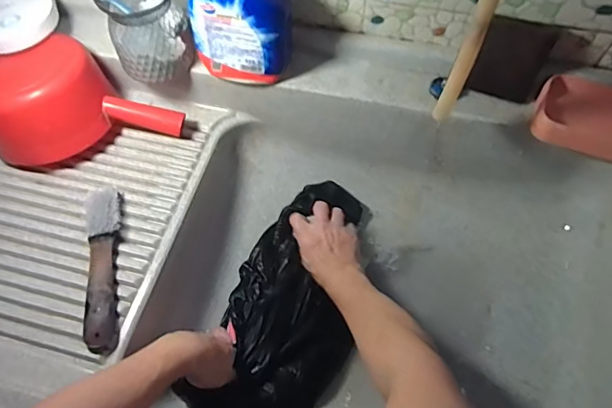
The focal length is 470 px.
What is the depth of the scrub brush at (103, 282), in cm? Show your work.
Edge pixels: (104, 189), (101, 355)
True span across the view: about 20.0 cm
Span in the image = sqrt((104 - 101)^2 + (355 - 189)^2) = 166 px
Distance from the camera = focal length * true span / span in the image = 470 * 20.0 / 166 = 56.6 cm
